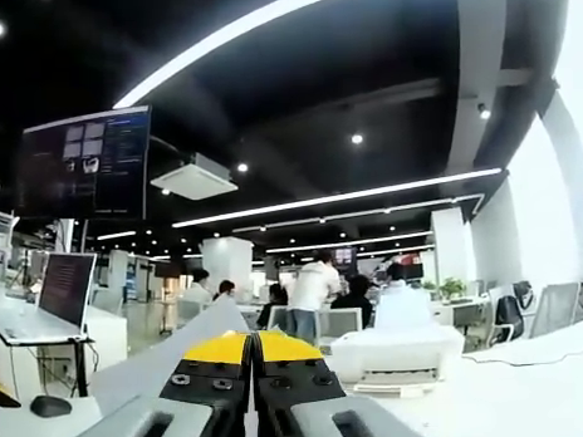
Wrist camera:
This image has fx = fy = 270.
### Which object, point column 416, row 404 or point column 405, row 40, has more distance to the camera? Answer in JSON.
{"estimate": "point column 405, row 40"}

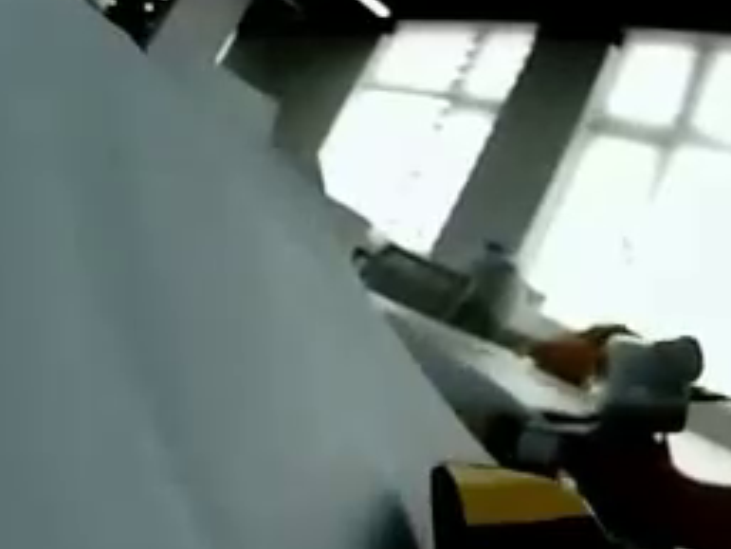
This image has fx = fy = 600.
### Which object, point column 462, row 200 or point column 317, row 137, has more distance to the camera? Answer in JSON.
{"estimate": "point column 317, row 137"}

